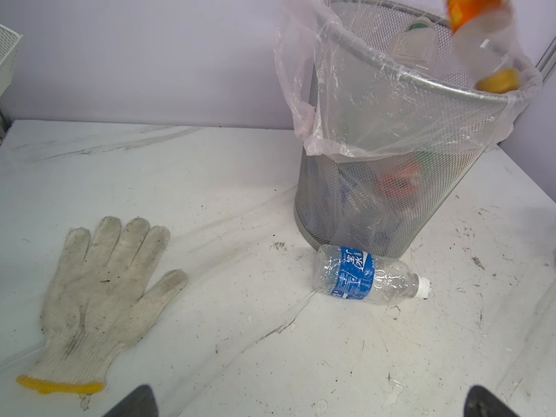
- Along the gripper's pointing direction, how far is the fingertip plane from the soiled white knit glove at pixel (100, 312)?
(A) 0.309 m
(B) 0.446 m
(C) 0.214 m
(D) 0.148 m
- C
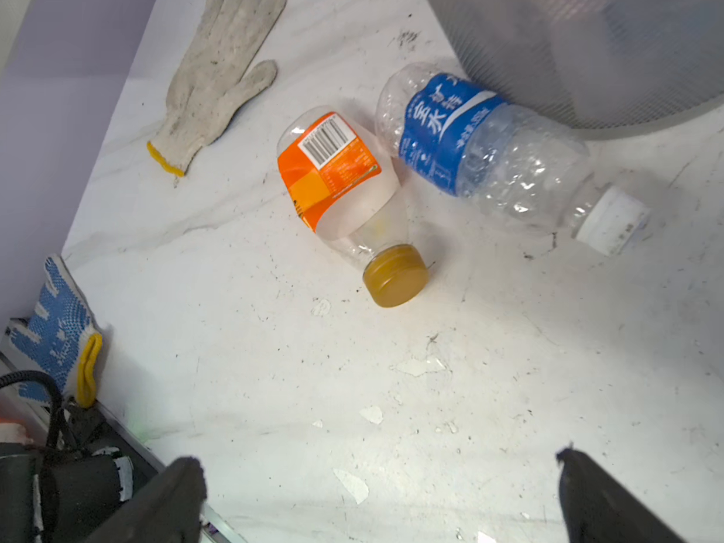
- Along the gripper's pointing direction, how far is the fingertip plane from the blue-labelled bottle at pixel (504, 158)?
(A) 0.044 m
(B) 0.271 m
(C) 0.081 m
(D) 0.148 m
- D
